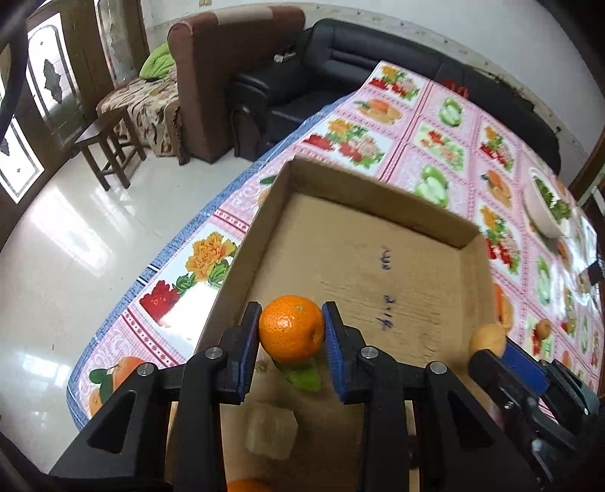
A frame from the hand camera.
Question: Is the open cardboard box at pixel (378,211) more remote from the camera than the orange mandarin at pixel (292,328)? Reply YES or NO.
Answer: YES

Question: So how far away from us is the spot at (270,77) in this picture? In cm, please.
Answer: 95.0 cm

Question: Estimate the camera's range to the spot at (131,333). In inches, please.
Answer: 5.6 in

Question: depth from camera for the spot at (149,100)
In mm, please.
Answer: 1147 mm

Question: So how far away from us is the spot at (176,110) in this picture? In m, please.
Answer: 1.043 m

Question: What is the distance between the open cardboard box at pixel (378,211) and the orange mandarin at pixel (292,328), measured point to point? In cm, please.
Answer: 15.2 cm

